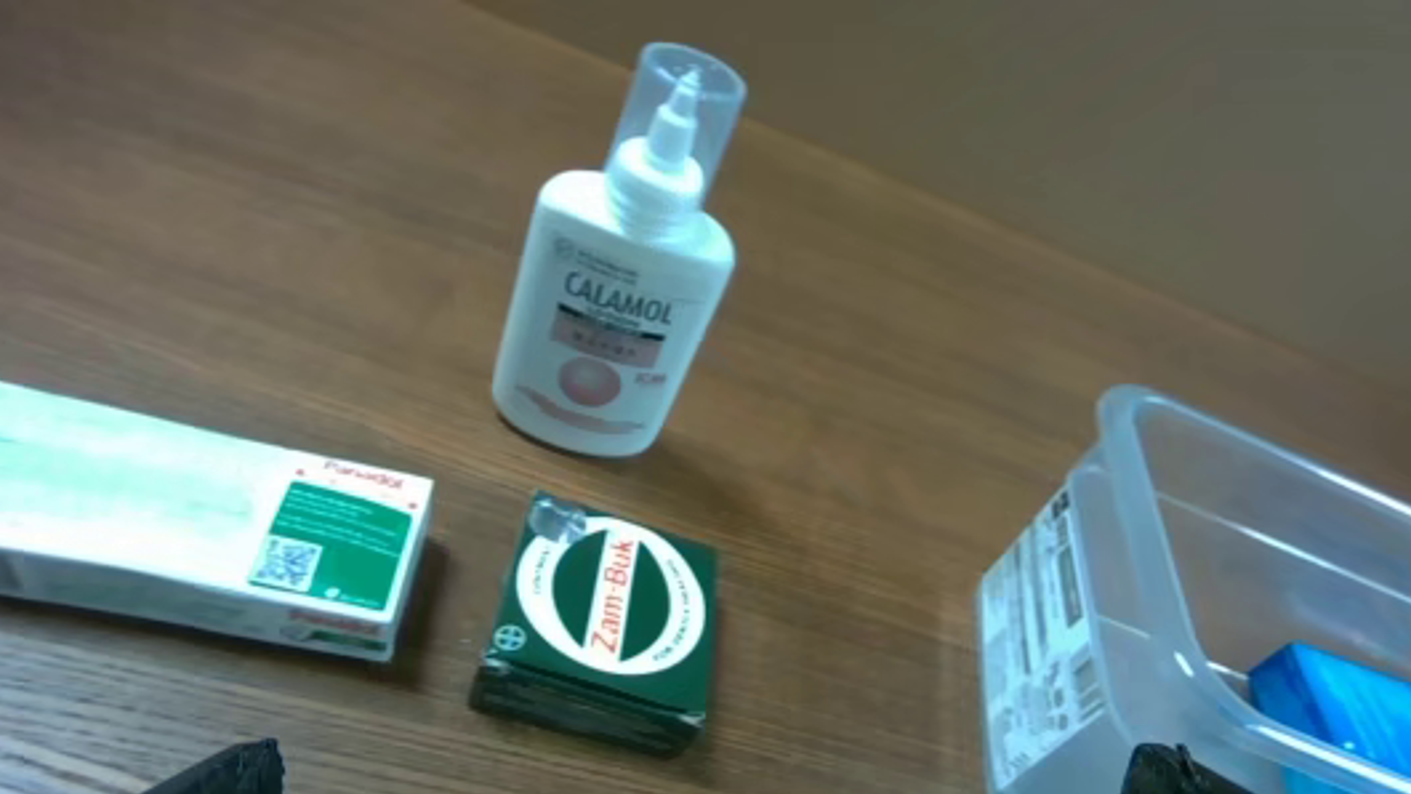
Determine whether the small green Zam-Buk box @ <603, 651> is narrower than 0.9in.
nope

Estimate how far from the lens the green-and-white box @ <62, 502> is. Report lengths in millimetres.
approximately 209mm

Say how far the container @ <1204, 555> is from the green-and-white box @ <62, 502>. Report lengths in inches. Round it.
approximately 14in

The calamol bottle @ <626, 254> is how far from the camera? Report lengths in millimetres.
approximately 253mm

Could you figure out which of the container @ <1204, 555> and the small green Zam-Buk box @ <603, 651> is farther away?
the container

